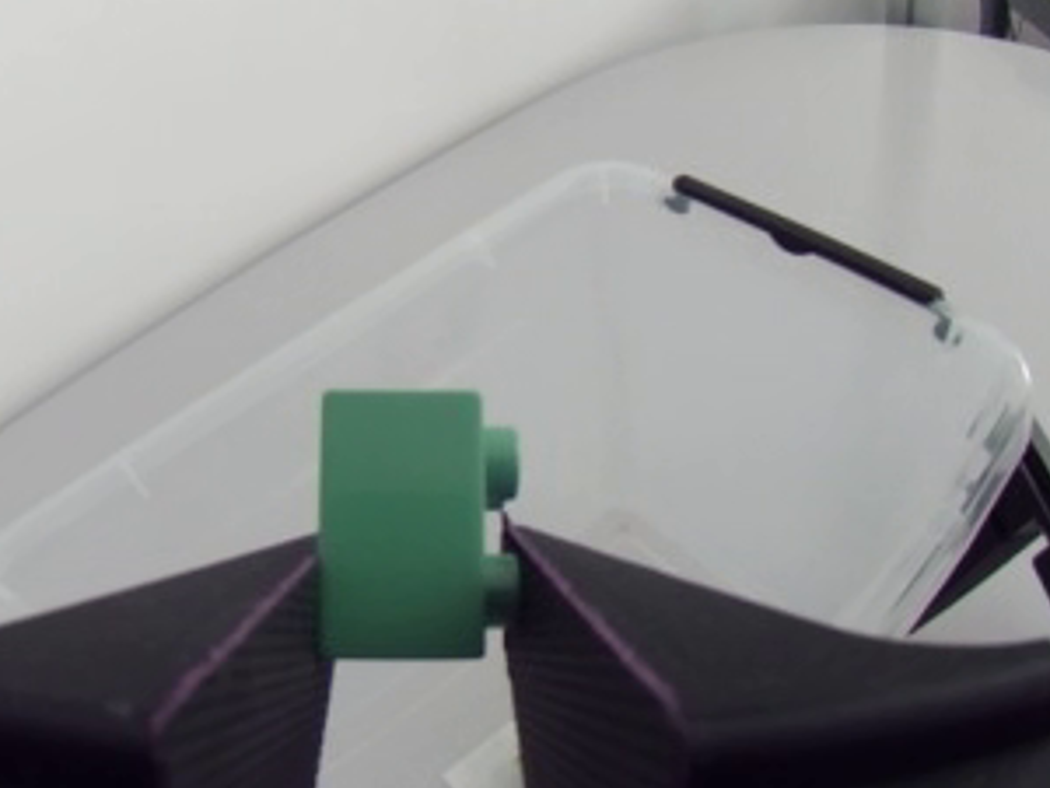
**Question:** To be at the green brick at 397,509, must the container at 803,379 go farther from the camera or closer to it?
**Answer:** closer

**Question:** Which direction, right or left, would a robot push the container at 803,379 to get it to the green brick at 397,509?
**Answer:** left

**Question:** Is the green brick at 397,509 less than 0.4 inches wide from edge to edge? Yes or no?
**Answer:** no

